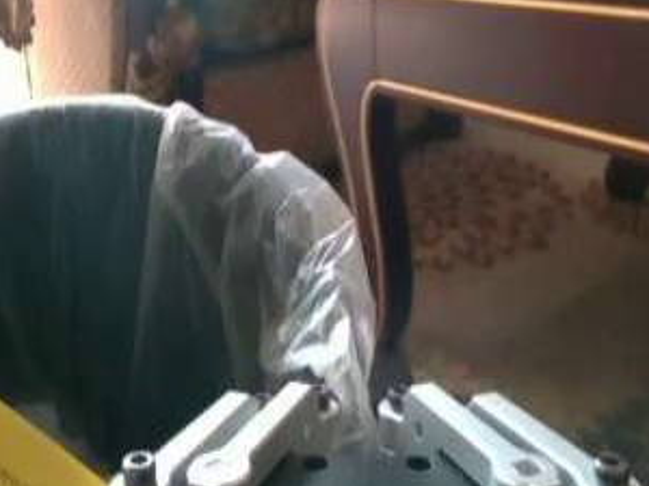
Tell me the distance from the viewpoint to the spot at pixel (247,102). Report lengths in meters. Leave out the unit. 1.374
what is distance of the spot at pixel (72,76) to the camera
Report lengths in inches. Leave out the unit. 49.8
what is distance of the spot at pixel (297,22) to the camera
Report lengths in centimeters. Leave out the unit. 136.7
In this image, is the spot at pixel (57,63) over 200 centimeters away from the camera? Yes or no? No.
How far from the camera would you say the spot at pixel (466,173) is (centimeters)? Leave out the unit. 160.2
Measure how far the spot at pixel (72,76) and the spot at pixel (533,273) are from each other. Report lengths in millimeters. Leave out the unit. 859
